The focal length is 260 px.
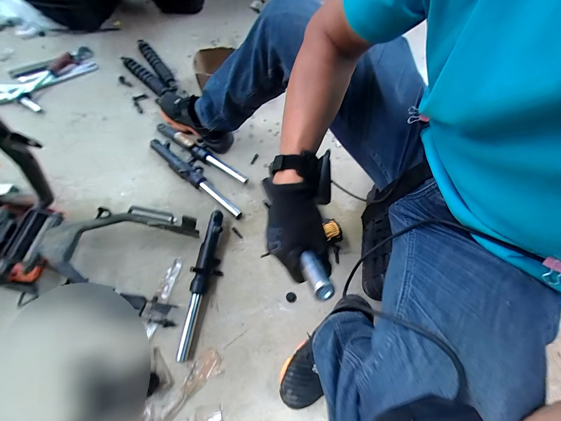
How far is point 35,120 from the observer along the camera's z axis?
86.4 centimetres

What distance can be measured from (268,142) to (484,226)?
638mm

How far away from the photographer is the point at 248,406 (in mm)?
551

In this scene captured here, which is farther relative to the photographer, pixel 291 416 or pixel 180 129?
pixel 180 129

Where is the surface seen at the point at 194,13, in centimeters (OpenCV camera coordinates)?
(-37.8, -86.3, 112.9)

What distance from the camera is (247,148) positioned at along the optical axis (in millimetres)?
810

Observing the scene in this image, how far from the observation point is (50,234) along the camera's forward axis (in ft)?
1.924

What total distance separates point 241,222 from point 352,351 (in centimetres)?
44.8

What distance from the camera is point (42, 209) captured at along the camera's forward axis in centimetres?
59.4

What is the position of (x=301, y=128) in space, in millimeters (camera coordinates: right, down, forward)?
(27, -105, 331)

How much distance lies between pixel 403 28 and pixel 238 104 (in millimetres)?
430

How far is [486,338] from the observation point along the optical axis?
8.77 inches

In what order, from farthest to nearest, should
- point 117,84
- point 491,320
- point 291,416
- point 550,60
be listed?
point 117,84 > point 291,416 > point 491,320 > point 550,60

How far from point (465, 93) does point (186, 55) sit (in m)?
1.102

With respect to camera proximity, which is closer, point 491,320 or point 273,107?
point 491,320

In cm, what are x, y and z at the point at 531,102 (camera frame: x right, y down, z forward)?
(15.4, -6.6, 15.7)

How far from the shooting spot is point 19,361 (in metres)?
0.589

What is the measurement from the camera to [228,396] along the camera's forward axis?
56.0 centimetres

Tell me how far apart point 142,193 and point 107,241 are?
165 millimetres

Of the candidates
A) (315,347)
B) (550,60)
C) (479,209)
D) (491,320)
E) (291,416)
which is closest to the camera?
(550,60)

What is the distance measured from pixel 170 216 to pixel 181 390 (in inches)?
15.78

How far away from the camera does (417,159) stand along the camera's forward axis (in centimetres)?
38.2

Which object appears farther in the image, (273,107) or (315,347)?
(273,107)
